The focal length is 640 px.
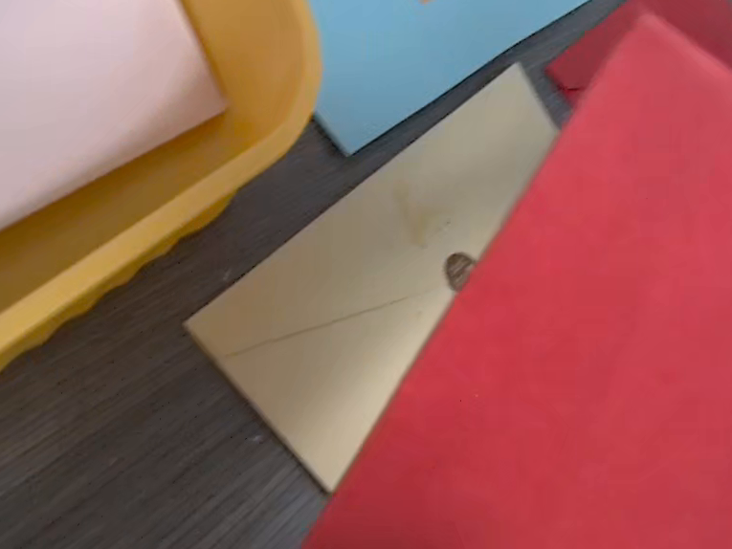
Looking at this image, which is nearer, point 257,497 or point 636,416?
point 636,416

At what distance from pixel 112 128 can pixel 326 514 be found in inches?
6.19

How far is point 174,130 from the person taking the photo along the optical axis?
0.765 feet

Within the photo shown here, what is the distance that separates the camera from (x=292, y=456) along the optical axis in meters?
0.22

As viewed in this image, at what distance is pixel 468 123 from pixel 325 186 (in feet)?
0.29

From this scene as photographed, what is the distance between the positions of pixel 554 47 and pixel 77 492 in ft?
1.05

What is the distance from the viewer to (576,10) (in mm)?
396

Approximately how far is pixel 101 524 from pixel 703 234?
0.574ft

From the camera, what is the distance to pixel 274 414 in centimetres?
22.0

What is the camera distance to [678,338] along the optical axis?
94 millimetres

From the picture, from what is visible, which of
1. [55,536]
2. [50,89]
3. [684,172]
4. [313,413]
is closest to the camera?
[684,172]

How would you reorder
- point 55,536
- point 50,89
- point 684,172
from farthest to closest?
1. point 50,89
2. point 55,536
3. point 684,172

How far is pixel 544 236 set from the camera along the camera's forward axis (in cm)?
8.7

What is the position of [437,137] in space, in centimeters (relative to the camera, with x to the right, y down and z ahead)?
(3.4, -5.7, 30.7)

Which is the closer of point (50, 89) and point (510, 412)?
point (510, 412)

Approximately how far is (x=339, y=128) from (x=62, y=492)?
16.9cm

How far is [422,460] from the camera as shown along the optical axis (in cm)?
10.0

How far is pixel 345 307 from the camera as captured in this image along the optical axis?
0.25m

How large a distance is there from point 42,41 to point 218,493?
5.39 inches

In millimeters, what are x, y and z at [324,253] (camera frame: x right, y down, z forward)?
(-16, -6, 256)

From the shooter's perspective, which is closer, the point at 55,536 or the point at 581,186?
the point at 581,186

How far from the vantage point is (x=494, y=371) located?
0.10 m

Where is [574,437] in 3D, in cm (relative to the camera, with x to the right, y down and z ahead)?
(3.4, 2.5, 10.1)
